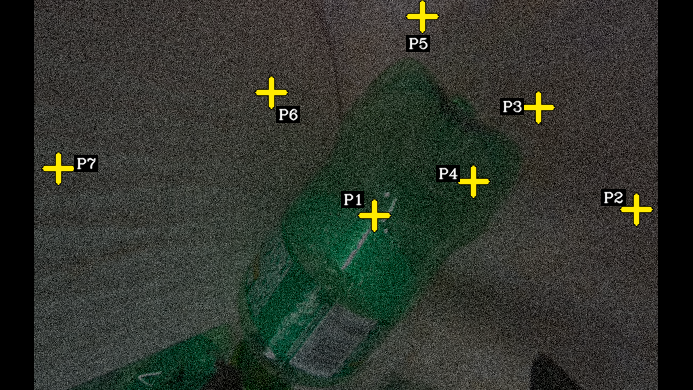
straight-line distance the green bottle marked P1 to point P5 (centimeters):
9.7
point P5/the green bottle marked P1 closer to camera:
green bottle marked P1
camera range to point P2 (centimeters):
10.9
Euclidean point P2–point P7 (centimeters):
16.9
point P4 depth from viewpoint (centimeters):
10.9
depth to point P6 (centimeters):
15.0
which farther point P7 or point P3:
point P3
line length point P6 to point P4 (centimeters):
8.9
